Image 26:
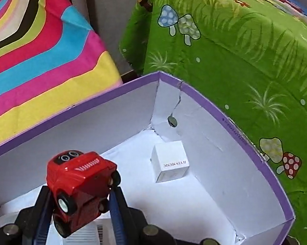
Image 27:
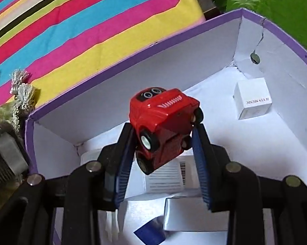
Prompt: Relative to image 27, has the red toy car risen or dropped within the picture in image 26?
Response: dropped

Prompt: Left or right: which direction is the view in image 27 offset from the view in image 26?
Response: left

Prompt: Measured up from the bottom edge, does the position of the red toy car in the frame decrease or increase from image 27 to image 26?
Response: decrease

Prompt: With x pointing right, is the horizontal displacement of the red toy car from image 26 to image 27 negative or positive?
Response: positive

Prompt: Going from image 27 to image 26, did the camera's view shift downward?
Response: no

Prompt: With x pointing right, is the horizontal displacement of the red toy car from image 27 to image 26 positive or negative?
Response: negative

